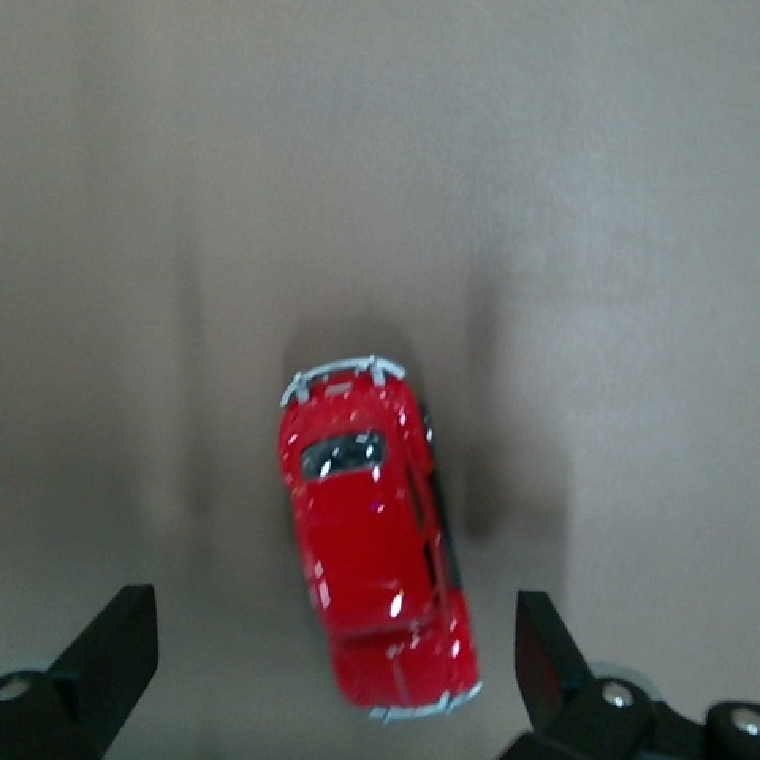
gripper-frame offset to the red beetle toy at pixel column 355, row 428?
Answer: right by 0.3 cm, up by 4.6 cm, forward by 1.2 cm
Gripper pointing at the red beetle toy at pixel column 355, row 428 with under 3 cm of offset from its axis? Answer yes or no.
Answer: no
